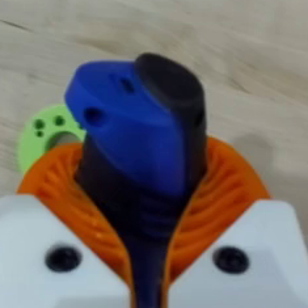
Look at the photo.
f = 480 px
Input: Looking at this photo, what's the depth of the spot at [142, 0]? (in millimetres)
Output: About 460 mm.
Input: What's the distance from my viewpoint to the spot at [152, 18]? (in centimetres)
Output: About 45.7 cm.
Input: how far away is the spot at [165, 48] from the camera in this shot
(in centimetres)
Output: About 45.3 cm.
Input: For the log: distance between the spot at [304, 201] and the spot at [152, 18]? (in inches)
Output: About 8.6 in.
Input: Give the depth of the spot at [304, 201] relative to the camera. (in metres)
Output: About 0.427 m.
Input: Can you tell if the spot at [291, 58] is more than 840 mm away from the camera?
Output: Nope.
